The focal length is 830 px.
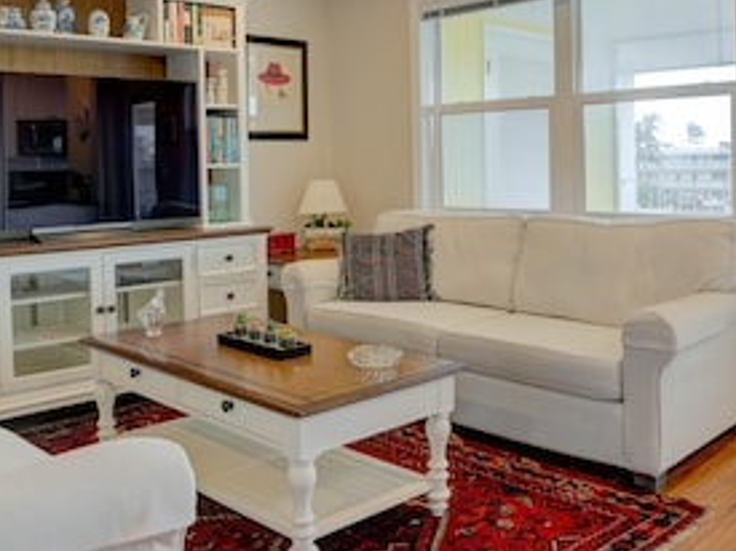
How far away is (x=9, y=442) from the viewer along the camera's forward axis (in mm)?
2316

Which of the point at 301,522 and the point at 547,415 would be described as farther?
the point at 547,415

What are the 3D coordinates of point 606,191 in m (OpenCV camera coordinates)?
(1.17, -0.42, 4.03)

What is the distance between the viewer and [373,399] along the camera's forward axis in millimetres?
2496

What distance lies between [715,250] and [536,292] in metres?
0.81

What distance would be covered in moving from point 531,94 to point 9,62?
2.60 metres

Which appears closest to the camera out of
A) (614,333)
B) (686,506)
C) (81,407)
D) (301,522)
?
(301,522)

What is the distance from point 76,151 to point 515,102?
7.35 feet

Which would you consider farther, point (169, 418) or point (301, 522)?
point (169, 418)

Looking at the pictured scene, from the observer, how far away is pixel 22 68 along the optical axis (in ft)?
13.2

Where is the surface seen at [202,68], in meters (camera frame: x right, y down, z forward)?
(-0.86, -1.09, 4.28)

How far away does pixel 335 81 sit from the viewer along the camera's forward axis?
5.27 metres

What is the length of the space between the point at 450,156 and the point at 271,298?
52.6 inches

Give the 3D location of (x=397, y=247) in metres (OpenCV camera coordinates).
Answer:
(0.15, -0.15, 4.09)

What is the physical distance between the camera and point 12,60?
157 inches

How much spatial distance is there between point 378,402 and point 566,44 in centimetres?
237

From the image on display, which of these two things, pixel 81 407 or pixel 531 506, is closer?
pixel 531 506

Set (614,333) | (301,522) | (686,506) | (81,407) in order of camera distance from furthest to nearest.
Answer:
(81,407)
(614,333)
(686,506)
(301,522)

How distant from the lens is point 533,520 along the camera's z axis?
2.74m

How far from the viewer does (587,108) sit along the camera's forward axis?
404cm

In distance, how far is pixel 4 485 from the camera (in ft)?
4.80

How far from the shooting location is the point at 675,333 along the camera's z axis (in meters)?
2.82

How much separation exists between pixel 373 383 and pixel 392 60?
2881mm
